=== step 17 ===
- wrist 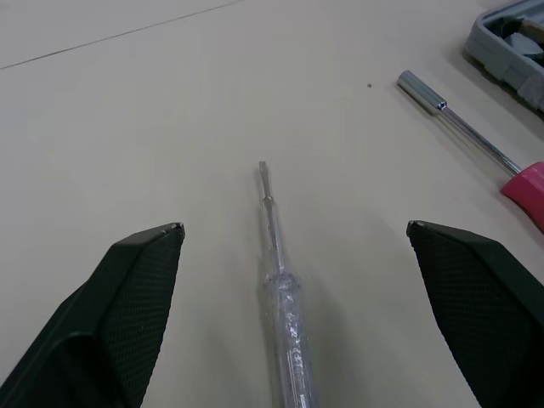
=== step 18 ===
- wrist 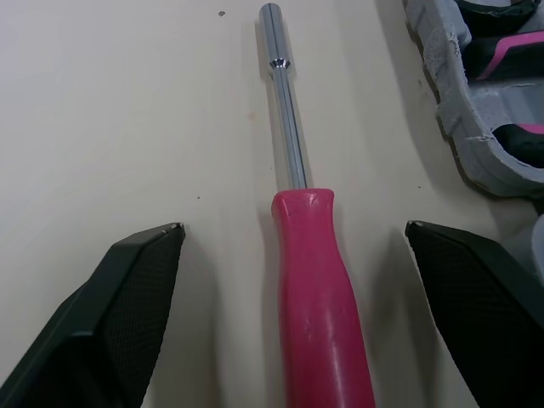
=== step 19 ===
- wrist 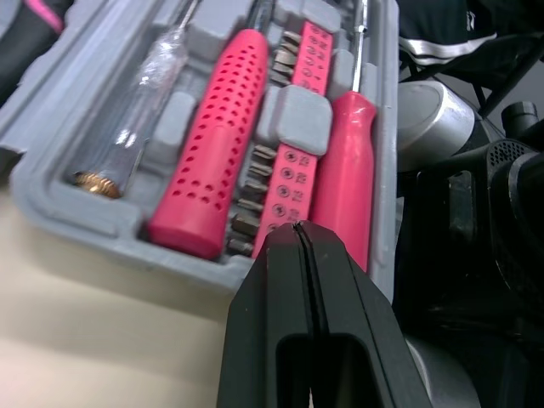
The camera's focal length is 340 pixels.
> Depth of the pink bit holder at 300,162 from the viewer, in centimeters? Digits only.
12.9
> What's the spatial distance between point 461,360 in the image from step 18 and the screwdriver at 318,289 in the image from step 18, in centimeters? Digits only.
3.4
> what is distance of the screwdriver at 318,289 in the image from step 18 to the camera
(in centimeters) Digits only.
8.1
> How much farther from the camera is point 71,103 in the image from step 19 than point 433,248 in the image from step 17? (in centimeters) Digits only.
2.1
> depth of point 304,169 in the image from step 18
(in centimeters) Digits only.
10.6
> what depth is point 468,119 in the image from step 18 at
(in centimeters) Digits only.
9.9
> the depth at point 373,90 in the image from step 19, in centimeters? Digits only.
16.8
